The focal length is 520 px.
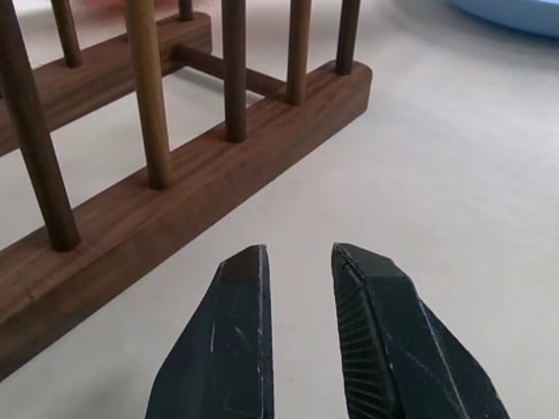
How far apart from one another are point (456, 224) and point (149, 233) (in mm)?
109

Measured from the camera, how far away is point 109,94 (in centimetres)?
24.4

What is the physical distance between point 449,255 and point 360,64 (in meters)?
0.107

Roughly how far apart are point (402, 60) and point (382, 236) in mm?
148

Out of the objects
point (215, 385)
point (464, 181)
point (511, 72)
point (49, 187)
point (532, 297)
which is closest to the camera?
point (215, 385)

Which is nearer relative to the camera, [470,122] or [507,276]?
[507,276]

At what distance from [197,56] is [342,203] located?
11.9cm

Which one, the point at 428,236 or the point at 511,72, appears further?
the point at 511,72

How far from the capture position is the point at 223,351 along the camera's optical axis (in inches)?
2.59

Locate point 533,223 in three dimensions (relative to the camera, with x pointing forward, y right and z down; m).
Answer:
(0.194, 0.093, 0.005)

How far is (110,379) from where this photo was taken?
5.32 inches

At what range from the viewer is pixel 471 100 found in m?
0.263

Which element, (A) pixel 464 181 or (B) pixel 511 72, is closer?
(A) pixel 464 181

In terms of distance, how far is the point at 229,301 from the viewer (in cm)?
7.6

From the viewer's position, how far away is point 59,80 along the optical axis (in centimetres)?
22.7

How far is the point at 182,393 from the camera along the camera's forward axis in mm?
63

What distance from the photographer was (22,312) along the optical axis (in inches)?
5.10

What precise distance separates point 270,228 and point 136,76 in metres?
0.070

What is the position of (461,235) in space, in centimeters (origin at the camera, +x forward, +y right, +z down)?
(18.7, 6.4, 0.9)

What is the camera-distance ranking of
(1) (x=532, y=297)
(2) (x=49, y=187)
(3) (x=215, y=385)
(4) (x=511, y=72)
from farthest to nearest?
(4) (x=511, y=72) → (1) (x=532, y=297) → (2) (x=49, y=187) → (3) (x=215, y=385)

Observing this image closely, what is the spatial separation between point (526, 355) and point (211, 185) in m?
0.110

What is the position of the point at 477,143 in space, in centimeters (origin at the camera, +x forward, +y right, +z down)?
(23.3, 8.7, -2.9)

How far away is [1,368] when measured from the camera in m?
0.130
